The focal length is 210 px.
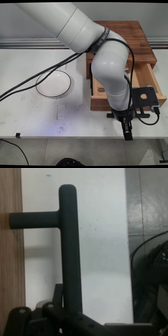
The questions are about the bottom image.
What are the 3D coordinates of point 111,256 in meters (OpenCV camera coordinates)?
(0.032, 0.005, 0.251)

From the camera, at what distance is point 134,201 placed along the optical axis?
0.858 metres

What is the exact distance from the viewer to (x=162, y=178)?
2.861ft

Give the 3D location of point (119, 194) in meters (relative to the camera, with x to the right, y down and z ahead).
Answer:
(0.042, -0.069, 0.256)

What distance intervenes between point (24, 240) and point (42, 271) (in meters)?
0.043

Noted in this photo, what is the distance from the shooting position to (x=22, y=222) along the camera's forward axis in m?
0.156

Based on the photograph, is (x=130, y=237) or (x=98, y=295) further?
(x=130, y=237)

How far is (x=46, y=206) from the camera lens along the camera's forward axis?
0.825 ft

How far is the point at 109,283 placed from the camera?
24.9 cm

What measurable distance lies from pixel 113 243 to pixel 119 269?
1.24 inches

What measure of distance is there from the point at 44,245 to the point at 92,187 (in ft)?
0.293

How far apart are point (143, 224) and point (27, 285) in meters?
0.695

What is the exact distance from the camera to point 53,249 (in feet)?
0.816

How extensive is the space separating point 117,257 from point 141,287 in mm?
477

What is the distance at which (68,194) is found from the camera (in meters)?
0.153

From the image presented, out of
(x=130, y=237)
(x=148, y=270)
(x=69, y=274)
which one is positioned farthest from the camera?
(x=130, y=237)

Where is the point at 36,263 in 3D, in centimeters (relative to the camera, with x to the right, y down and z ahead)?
(-5.6, 1.4, 24.7)

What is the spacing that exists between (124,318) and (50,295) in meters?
0.089

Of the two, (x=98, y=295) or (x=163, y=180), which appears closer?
(x=98, y=295)

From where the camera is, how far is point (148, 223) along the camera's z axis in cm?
85.5

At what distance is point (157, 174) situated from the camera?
2.859 feet

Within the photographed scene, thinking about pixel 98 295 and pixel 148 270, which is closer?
pixel 98 295

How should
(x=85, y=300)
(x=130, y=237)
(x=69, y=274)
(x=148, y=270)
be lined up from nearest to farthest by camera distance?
(x=69, y=274) < (x=85, y=300) < (x=148, y=270) < (x=130, y=237)
